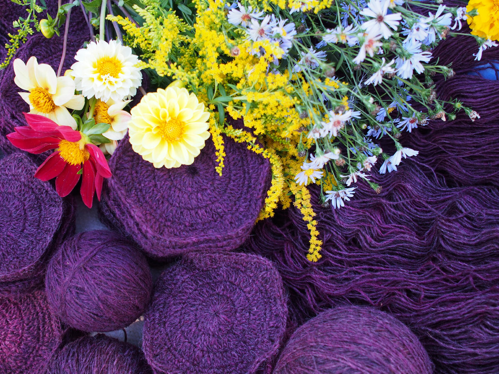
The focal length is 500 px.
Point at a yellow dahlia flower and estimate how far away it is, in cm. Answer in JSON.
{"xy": [169, 127], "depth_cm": 39.1}
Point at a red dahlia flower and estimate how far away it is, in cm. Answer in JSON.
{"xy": [64, 156], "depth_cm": 41.9}
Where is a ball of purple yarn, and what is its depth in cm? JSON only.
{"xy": [98, 282], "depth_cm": 42.0}
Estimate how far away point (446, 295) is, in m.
0.426
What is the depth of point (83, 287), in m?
0.421
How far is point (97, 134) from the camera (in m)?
0.421
